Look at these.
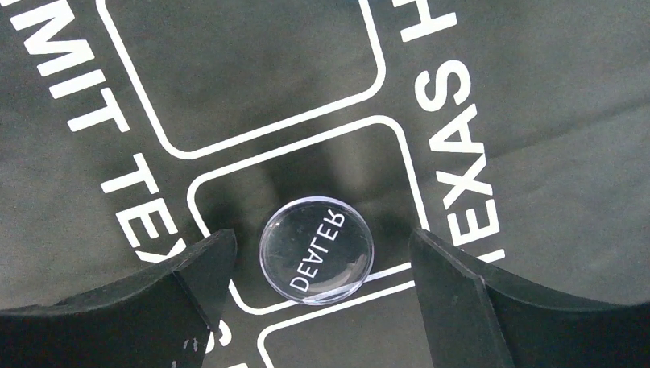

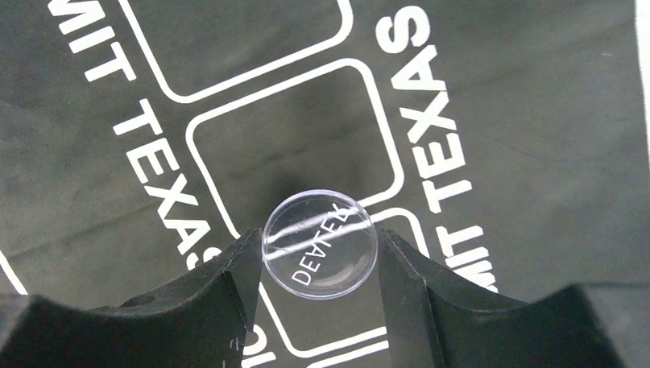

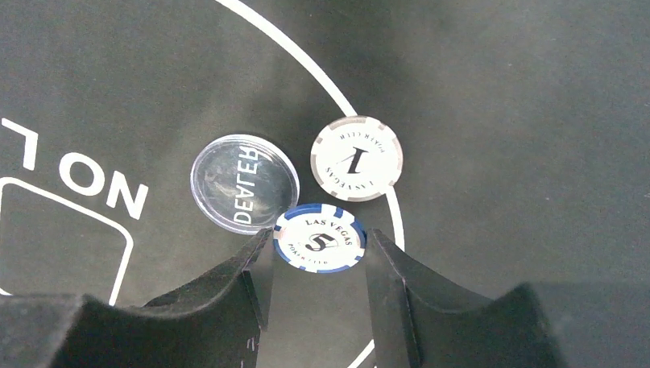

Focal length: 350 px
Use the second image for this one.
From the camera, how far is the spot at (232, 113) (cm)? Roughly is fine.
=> 17 cm.
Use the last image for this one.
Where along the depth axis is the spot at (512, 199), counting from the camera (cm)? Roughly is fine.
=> 16 cm.
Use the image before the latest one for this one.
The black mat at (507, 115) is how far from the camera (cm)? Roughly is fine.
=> 17 cm.
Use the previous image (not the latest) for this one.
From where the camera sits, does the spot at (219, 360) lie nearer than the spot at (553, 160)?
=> Yes.
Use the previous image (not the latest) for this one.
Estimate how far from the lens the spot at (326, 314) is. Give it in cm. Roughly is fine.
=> 20 cm.
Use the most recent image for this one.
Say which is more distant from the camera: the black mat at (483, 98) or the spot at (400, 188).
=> The spot at (400, 188).
